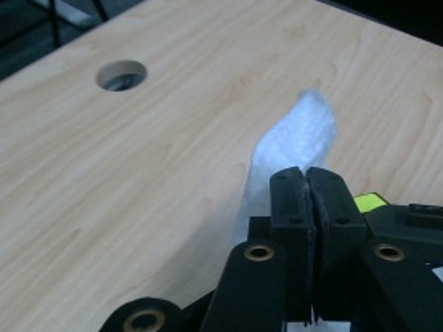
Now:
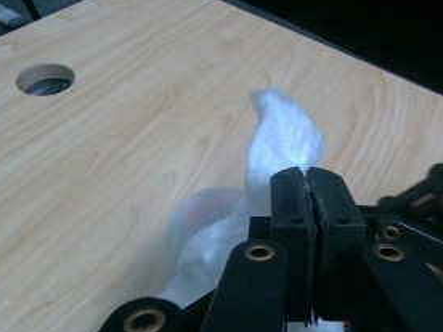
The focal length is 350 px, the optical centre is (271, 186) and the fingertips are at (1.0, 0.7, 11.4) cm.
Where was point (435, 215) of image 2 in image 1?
out of view
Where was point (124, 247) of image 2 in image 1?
[198, 237]
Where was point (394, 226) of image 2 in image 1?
out of view
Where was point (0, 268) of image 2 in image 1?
[90, 254]
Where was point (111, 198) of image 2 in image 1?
[185, 188]
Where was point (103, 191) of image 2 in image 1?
[178, 182]
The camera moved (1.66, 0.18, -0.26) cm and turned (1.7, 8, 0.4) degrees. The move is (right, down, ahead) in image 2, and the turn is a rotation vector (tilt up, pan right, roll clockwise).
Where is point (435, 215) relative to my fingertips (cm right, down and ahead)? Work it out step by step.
Match in image 1: out of view, so can't triangulate
Depth by eye ≈ 11.9 cm
Right of the camera = (x - centre x) * depth / focal length = (435 - 271) * 11.9 / 350 = 5.6 cm
Down from the camera = (y - centre y) * depth / focal length = (215 - 186) * 11.9 / 350 = 1.0 cm
From the fingertips = (right, down, depth) - fingertips = (5.6, 1.0, 11.9) - (1.0, 0.7, 11.4) = (4.6, 0.3, 0.5) cm
Between the fingers? maybe
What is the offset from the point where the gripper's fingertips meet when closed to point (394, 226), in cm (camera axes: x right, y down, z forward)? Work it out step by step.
Match in image 1: out of view, so can't triangulate
Depth by eye ≈ 11.9 cm
Right of the camera = (x - centre x) * depth / focal length = (394 - 271) * 11.9 / 350 = 4.2 cm
Down from the camera = (y - centre y) * depth / focal length = (226 - 186) * 11.9 / 350 = 1.4 cm
From the fingertips = (right, down, depth) - fingertips = (4.2, 1.4, 11.9) - (1.0, 0.7, 11.4) = (3.2, 0.7, 0.5) cm
Between the fingers? maybe
